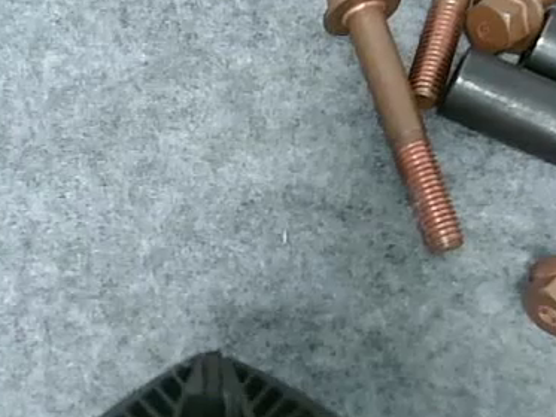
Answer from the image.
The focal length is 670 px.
- What distance is there between the spot at (196, 373) and the spot at (118, 142)? Use inches. Leave out the unit.
= 3.0
- What is the distance between the spot at (122, 176) and the spot at (196, 227), measured point to point? Use inches. Leave out the unit.
= 0.9
- Estimate how far from the lens the spot at (164, 240) is. Use inches. Leave out the unit.
= 6.5
- Say the depth of the spot at (118, 142). Use inches. Leave out the unit.
= 6.8
- How far does the camera sit from the spot at (122, 176)? Use inches. Leave out the unit.
= 6.7
